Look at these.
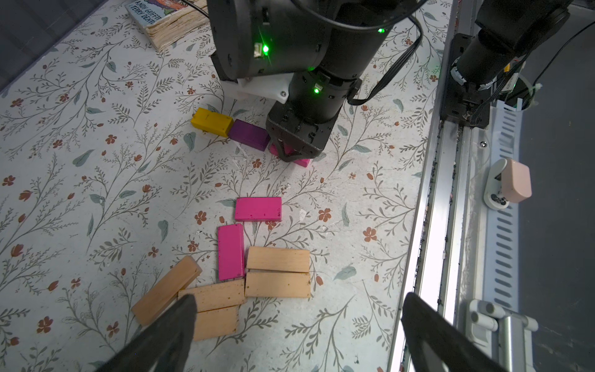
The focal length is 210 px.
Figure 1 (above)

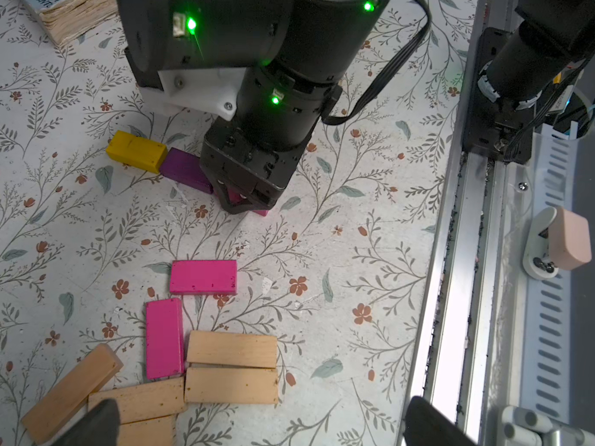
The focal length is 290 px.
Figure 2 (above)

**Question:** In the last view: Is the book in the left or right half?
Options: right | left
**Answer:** left

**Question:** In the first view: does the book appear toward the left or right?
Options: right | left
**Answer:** left

